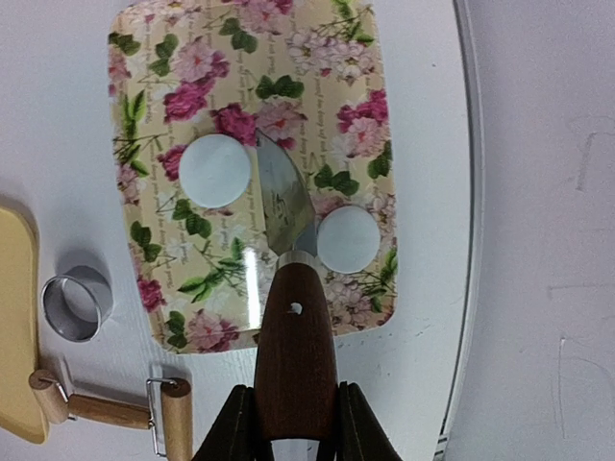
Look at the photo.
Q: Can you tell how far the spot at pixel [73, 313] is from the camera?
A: Estimated at 0.255 meters.
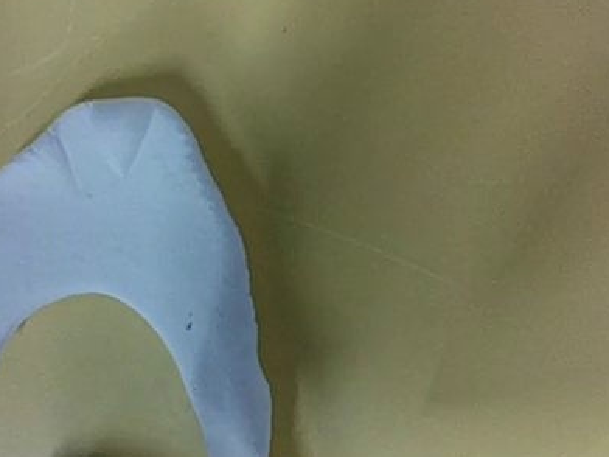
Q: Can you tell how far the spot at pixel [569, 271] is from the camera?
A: Estimated at 0.102 meters.
